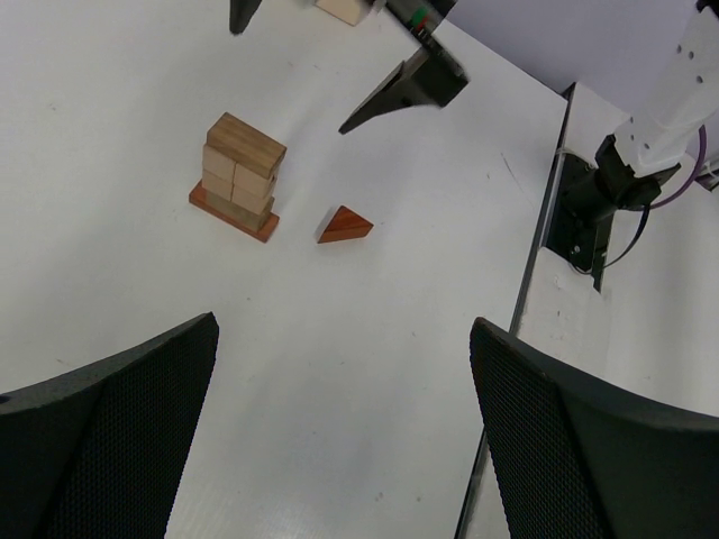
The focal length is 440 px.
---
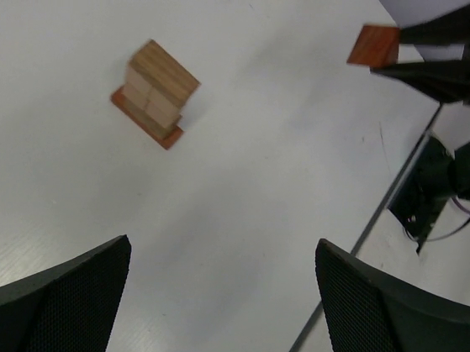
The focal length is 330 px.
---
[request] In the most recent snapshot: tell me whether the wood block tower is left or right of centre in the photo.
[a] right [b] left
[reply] [b]
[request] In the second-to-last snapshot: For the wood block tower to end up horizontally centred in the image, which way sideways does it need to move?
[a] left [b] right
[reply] [b]
